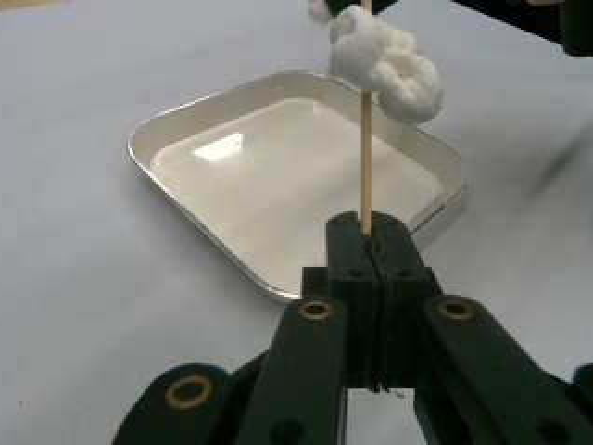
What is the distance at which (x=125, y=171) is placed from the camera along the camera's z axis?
22.7 cm

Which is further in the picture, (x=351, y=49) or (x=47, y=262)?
(x=47, y=262)

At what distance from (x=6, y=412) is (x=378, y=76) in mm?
160

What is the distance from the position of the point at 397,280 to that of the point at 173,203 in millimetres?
139

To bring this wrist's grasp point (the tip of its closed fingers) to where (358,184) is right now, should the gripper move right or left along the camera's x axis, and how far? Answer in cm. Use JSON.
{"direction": "right", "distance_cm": 2.0}

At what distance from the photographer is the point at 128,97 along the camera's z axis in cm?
27.6

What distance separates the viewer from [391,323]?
78 millimetres

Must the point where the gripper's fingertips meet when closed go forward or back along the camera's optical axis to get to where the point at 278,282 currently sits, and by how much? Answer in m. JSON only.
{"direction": "forward", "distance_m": 0.071}

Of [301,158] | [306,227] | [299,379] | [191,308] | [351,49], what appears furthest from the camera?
[301,158]

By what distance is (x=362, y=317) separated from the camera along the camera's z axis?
8.0cm

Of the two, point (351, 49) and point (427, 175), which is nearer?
point (351, 49)

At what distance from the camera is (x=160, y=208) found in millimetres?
211

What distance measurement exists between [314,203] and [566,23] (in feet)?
0.515

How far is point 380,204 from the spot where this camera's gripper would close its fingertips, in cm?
11.8

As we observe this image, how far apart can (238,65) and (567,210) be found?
0.850 ft

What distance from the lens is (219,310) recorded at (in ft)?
0.570

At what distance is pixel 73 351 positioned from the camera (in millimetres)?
157

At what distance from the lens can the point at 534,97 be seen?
34.3 cm

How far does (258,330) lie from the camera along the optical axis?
169mm

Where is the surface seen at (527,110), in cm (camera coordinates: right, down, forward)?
(19.4, -9.4, 32.5)

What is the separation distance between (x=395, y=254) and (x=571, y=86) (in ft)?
1.293

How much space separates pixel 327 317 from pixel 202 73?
282mm

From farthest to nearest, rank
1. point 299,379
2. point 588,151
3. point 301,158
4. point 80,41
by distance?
1. point 80,41
2. point 588,151
3. point 301,158
4. point 299,379

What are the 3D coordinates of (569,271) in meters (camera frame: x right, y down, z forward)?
(0.147, 0.027, 0.207)

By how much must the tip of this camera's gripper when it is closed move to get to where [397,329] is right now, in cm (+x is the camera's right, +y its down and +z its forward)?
(0.3, 1.4, -3.4)

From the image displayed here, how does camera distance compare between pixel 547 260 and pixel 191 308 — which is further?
pixel 547 260

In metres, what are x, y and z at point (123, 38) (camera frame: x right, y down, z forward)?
(-0.140, -0.150, 0.335)
